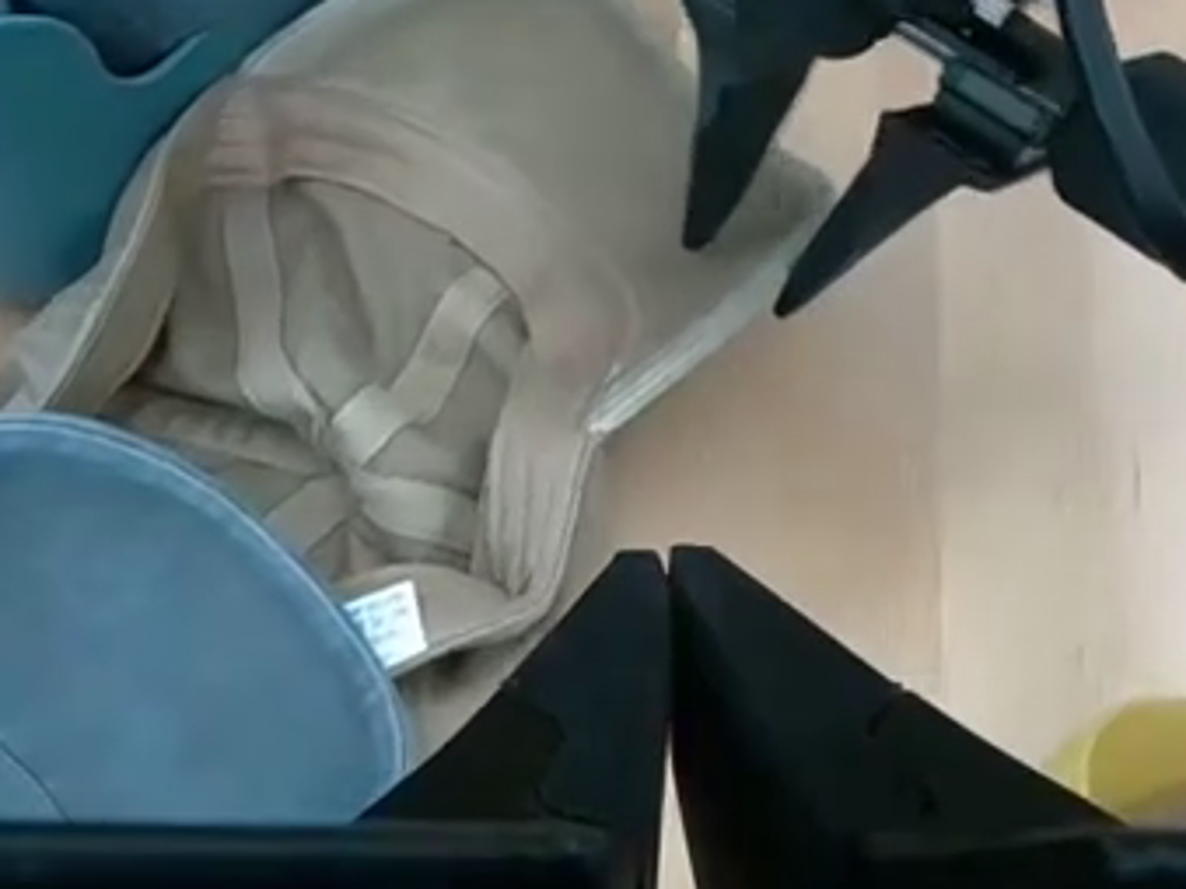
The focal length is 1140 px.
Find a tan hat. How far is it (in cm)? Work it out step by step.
Position in the image: (397, 299)
Endpoints: (191, 113), (622, 419)
Size in pixels = √((622 − 191)² + (419 − 113)²) = 529 px
Actual size ≈ 13.6 cm
Depth = focal length × actual size ÷ size in pixels = 1140 × 13.6 ÷ 529 = 29.3 cm
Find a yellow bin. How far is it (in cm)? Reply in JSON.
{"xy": [1166, 747], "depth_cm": 25.2}
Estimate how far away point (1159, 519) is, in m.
0.322
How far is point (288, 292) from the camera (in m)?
0.311
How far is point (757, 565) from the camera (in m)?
0.306
